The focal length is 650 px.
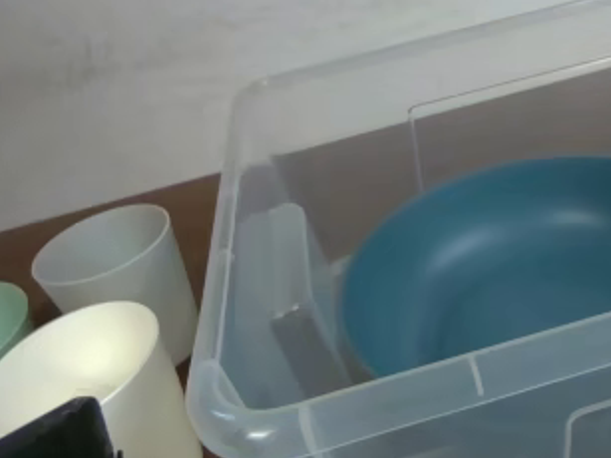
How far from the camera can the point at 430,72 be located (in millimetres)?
373

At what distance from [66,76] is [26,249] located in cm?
15.5

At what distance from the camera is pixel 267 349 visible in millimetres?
247

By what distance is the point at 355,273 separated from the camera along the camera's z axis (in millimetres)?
337

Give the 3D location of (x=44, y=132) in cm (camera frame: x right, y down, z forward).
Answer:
(-22.7, -8.7, 62.3)

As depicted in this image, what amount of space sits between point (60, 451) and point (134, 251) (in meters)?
0.336

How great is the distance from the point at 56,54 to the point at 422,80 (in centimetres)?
35.4

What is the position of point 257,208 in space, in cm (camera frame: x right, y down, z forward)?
(-2.0, -1.0, 29.9)

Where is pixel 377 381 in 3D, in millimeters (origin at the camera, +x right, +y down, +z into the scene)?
(19, 39, 166)

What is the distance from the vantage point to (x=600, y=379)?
0.173 meters

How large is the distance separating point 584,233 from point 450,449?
21.5cm

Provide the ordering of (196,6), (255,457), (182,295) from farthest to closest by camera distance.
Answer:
(196,6) → (182,295) → (255,457)

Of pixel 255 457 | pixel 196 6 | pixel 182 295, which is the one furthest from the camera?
pixel 196 6

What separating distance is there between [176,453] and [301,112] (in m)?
0.190

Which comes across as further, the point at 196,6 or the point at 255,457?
the point at 196,6

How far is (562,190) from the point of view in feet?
1.180

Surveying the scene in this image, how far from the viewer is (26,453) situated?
0.278 ft

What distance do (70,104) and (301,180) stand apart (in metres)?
0.303

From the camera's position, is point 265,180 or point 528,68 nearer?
point 265,180

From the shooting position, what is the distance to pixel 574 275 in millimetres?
344

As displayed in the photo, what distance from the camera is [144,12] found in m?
0.573

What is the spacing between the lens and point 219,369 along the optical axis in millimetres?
187
